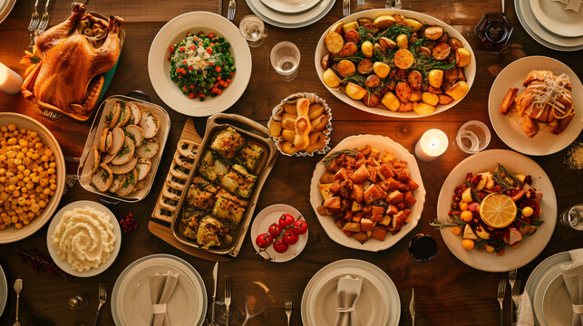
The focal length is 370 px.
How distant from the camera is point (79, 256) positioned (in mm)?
2561

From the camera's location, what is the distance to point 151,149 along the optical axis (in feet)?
8.74

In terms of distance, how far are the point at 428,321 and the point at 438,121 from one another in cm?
144

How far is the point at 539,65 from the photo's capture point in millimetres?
2598

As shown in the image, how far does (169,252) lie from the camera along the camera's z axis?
272 centimetres

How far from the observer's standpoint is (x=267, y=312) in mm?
2662

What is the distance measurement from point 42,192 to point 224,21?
5.87 ft

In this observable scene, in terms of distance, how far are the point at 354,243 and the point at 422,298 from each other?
0.67 m

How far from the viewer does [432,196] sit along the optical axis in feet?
8.86

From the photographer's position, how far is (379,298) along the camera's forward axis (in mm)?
2545

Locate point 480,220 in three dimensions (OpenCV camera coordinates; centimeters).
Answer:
(127, 39, 250)

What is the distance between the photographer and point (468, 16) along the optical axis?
9.07ft

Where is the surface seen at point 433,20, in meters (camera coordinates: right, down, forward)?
(0.97, -0.97, 2.53)

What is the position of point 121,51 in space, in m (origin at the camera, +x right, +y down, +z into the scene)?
(-1.29, -0.85, 2.82)

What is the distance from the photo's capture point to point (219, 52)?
2691mm

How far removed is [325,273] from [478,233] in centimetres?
107

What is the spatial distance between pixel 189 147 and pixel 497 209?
84.2 inches

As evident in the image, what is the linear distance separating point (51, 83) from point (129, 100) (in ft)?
1.61
